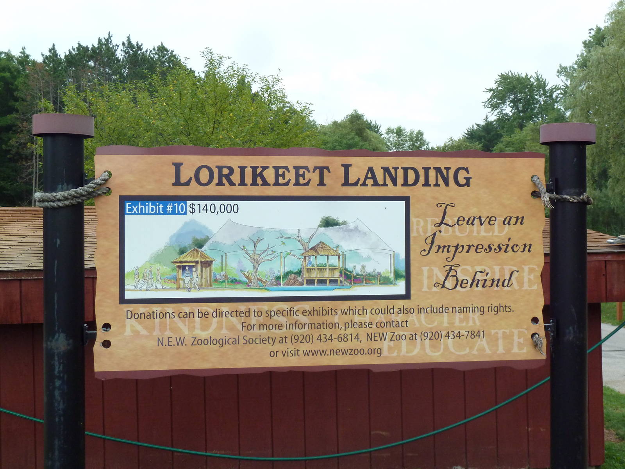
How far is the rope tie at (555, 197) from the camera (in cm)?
271.0
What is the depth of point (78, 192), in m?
2.42
